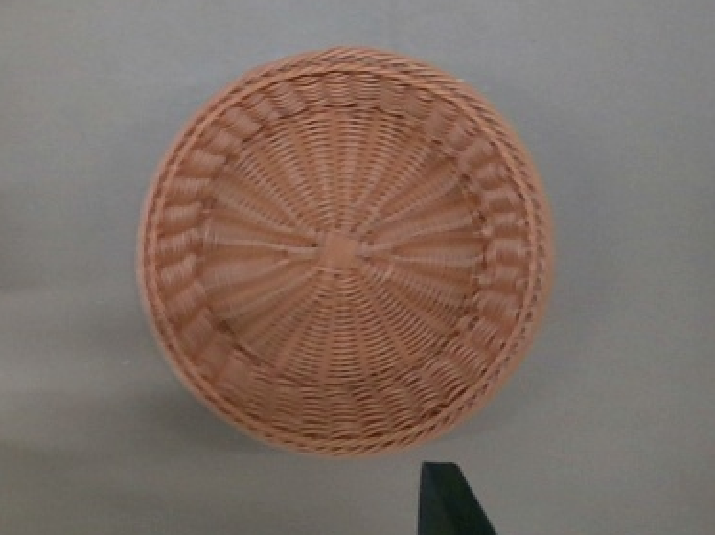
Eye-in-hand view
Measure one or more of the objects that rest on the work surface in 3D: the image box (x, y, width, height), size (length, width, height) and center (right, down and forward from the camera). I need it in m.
brown wicker basket: [138, 48, 416, 408]; [0.284, 0.283, 0.059]; [-0.013, -0.010, 0.559] m

